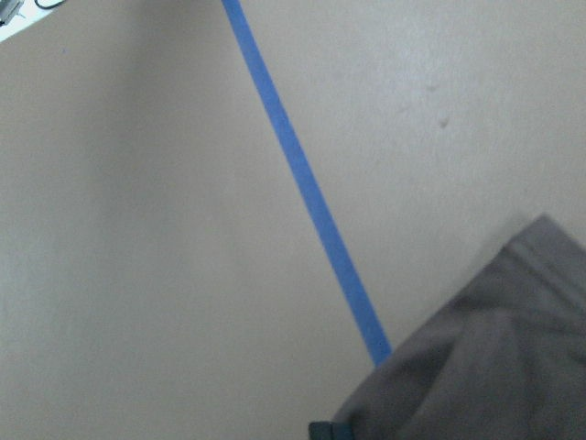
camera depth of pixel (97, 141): 264 mm
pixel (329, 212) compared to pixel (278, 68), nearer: Pixel (329, 212)
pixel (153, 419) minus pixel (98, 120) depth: -64 mm
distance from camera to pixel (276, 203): 222 mm
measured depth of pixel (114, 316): 226 mm
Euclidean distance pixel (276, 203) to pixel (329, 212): 29 mm
